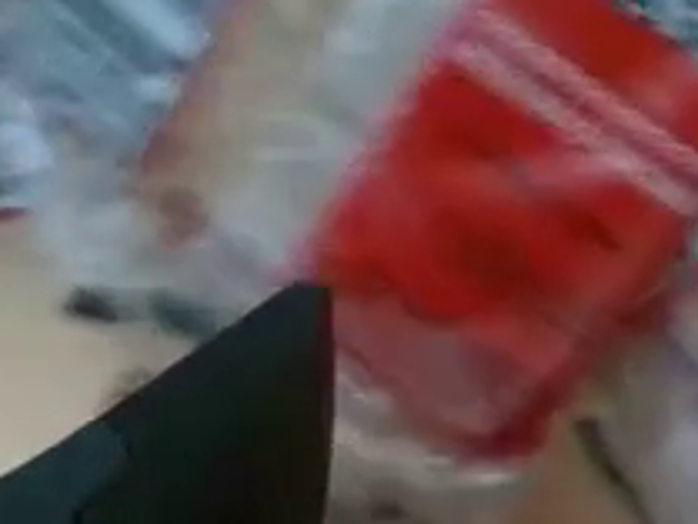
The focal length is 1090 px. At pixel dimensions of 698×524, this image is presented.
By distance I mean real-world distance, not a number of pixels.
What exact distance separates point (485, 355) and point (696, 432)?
0.105 feet

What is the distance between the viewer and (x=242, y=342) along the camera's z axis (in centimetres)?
9.2

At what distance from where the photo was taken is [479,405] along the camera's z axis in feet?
0.536

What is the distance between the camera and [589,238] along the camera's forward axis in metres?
0.152

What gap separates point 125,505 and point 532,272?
9.9 centimetres

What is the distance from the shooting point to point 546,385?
15.9 centimetres

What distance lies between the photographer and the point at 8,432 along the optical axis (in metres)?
0.220

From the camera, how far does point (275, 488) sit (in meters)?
0.083

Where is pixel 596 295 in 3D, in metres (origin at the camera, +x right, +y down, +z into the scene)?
(0.035, 0.005, 0.153)

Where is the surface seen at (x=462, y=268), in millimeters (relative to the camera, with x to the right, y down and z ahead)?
(17, 1, 161)

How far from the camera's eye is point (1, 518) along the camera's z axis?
2.57 inches

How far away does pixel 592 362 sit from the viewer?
0.515 feet

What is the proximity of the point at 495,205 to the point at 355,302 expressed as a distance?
0.093 ft

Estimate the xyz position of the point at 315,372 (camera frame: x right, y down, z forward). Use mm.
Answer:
(-3, 9, 94)

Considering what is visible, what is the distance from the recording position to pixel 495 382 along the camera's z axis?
161mm
